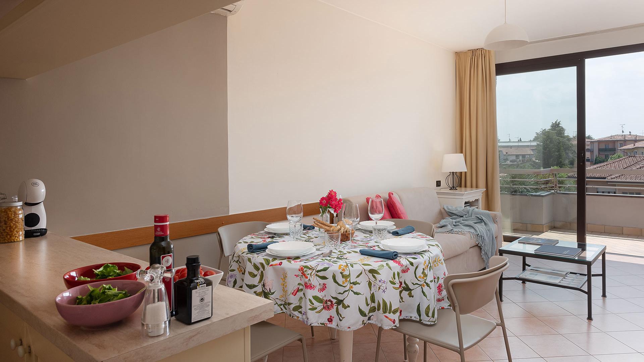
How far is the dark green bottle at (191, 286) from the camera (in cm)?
93.0
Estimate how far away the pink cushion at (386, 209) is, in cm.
397.3
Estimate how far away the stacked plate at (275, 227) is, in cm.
256.4
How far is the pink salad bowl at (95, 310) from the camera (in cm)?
86.5
